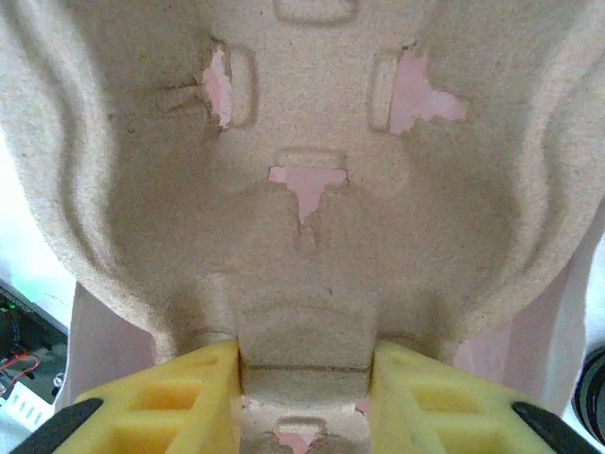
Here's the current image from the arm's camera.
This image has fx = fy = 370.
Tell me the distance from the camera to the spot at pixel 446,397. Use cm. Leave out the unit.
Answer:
7.2
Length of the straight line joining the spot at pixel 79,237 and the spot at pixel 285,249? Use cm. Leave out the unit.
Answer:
4.7
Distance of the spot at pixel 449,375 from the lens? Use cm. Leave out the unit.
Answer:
7.3
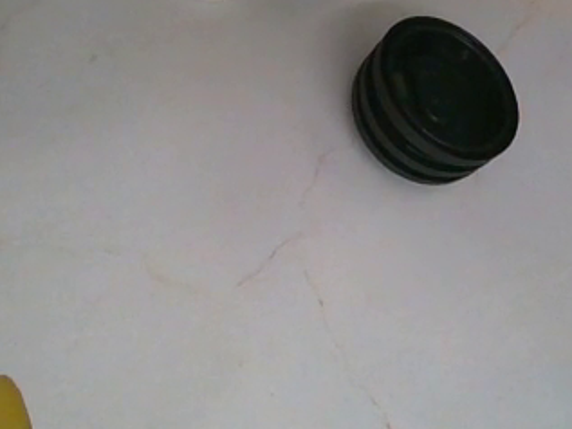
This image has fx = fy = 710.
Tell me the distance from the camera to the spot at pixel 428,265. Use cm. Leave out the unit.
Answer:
39.6
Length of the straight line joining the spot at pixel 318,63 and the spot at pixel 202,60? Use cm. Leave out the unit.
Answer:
6.7
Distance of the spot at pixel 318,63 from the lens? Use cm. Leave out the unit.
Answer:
39.7
